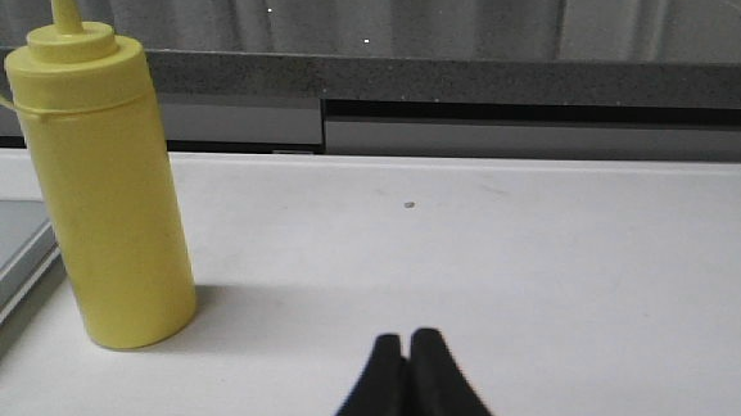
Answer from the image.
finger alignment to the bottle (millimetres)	149 left and 11 up
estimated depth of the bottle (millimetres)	289
